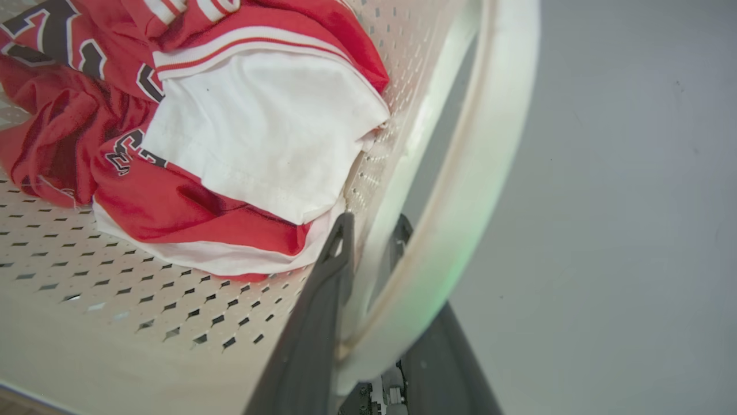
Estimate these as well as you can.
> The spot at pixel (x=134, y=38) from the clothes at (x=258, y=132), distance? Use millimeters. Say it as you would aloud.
one hundred twenty millimetres
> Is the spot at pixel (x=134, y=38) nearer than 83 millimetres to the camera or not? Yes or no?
no
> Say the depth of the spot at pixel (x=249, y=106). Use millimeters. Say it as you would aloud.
one hundred eighty-four millimetres
